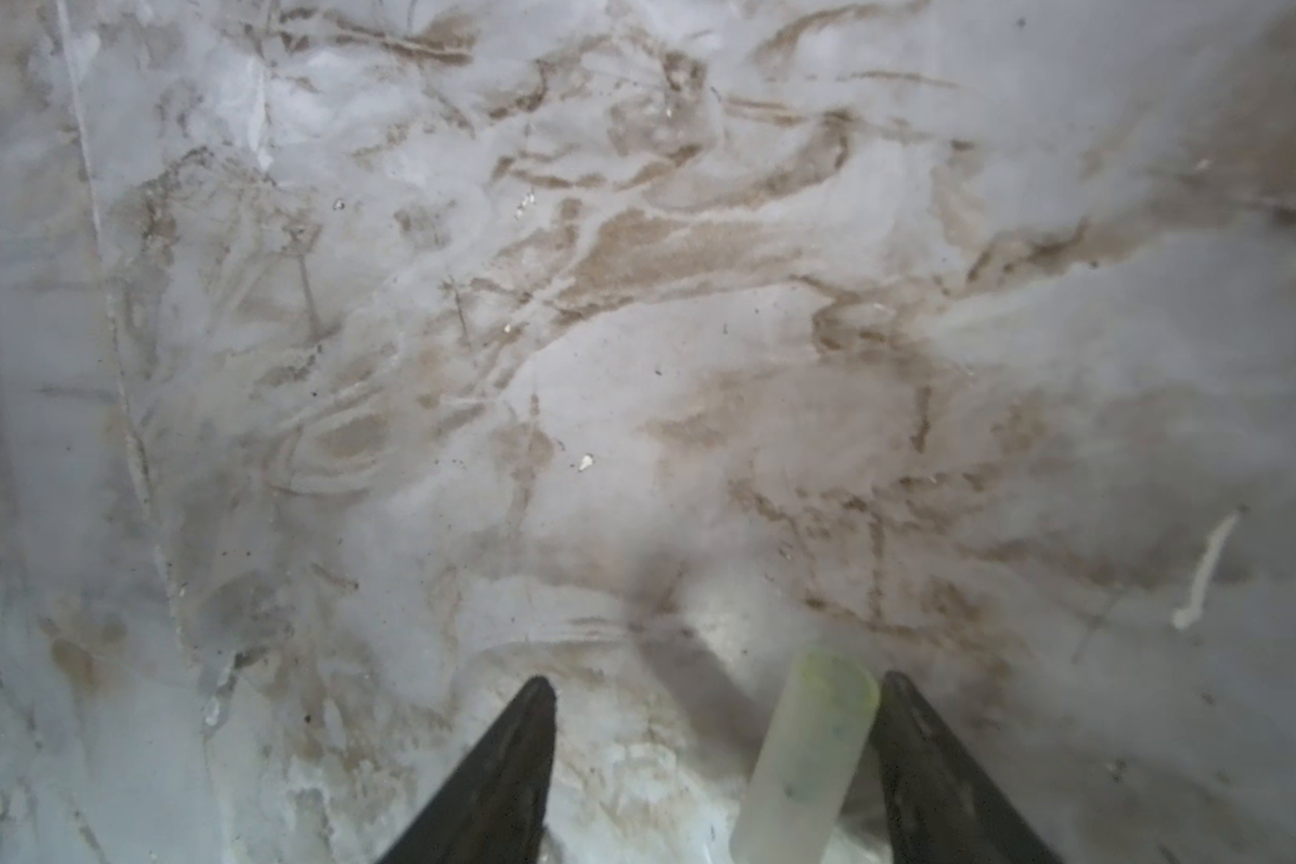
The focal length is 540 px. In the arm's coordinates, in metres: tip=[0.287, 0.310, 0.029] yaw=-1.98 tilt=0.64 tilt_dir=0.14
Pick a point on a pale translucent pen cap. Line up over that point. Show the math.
Pale translucent pen cap: at (807, 762)
Going straight down, the gripper lands at: (742, 678)
Gap right in the picture ~ 0.014 m
Gap up in the picture ~ -0.011 m
Picture right, in the arm's axes = (cos(yaw), sin(yaw)) = (cos(-1.98), sin(-1.98)) = (-0.398, -0.917)
Picture up, in the arm's axes = (-sin(yaw), cos(yaw)) = (0.917, -0.398)
Move = gap right * picture right + gap up * picture up = 0.014 * (-0.398, -0.917) + (-0.011) * (0.917, -0.398) = (-0.016, -0.008) m
Goal = tip + move = (0.287, 0.310) + (-0.016, -0.008) = (0.271, 0.302) m
Length of the move = sqrt((-0.016)**2 + (-0.008)**2) = 0.018 m
Lined up already (within 0.02 m)? 0.018 < 0.02, so yes
